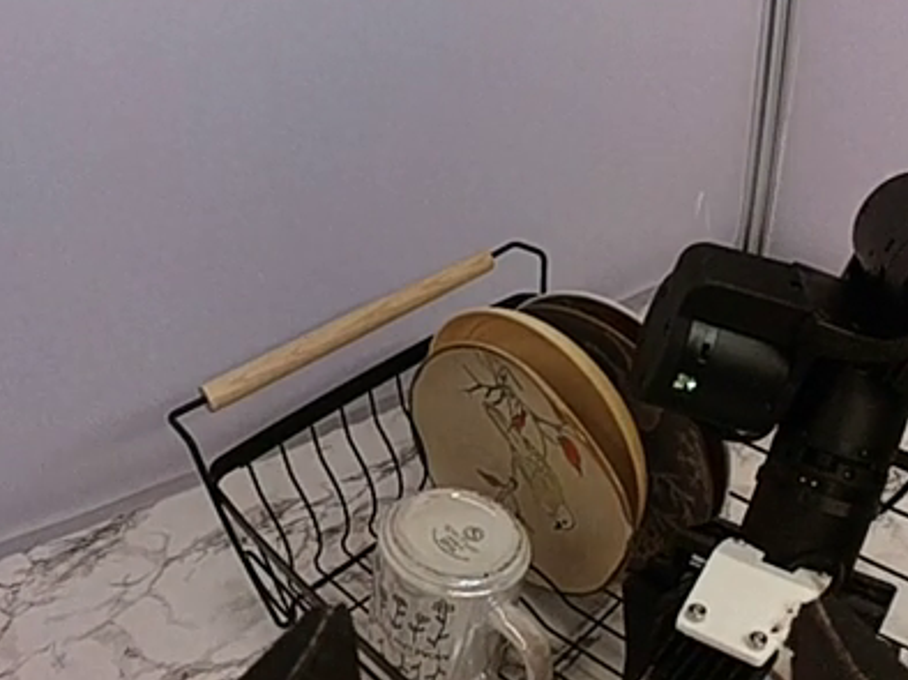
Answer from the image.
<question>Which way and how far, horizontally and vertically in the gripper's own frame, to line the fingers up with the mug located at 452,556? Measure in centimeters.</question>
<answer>Left 6.4 centimeters, then down 23.3 centimeters.</answer>
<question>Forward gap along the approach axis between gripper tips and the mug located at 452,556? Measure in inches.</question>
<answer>9.1 inches.</answer>
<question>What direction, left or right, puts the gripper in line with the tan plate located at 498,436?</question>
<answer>Left.</answer>
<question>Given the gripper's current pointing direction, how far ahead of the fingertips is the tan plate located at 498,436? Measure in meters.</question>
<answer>0.362 meters.</answer>
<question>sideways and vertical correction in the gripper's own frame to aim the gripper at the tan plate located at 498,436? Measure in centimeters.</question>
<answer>Left 5.0 centimeters, then down 25.1 centimeters.</answer>
